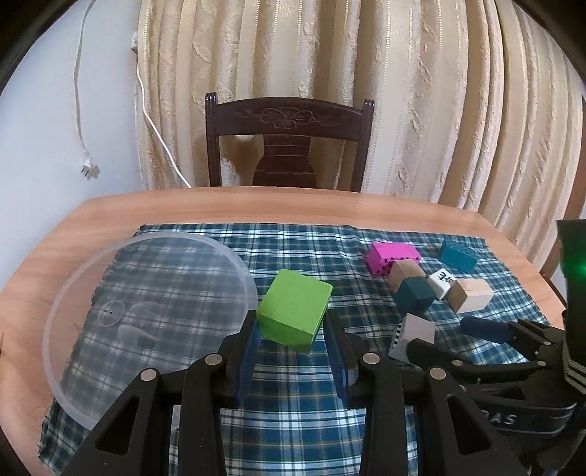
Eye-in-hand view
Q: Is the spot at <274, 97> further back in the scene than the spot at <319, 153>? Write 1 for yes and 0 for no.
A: 0
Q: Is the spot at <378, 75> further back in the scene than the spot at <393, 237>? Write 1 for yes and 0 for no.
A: 1
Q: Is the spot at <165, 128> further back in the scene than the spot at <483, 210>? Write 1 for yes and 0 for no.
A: 0
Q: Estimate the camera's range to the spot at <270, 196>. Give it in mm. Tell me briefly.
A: Maybe 419 mm.
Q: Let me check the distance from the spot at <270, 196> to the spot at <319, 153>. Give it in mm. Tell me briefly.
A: They're about 305 mm apart.
